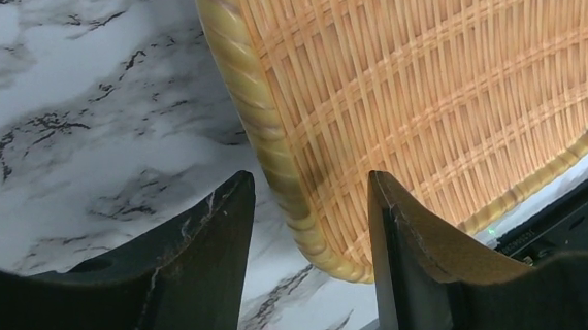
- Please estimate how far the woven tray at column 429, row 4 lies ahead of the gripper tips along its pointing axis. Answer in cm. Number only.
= 5.4
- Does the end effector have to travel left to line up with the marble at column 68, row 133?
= yes
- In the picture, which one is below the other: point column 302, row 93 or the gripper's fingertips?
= the gripper's fingertips
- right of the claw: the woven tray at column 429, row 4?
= yes
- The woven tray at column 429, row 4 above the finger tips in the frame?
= yes
